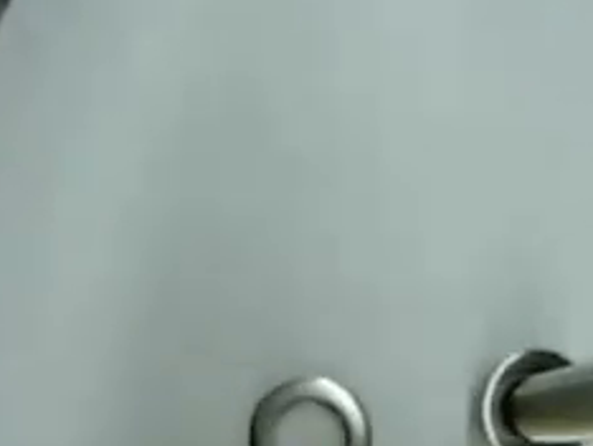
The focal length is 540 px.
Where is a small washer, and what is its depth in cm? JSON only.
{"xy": [323, 391], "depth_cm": 15.5}
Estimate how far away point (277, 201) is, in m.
0.174
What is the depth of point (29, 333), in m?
0.152
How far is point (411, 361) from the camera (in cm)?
16.1
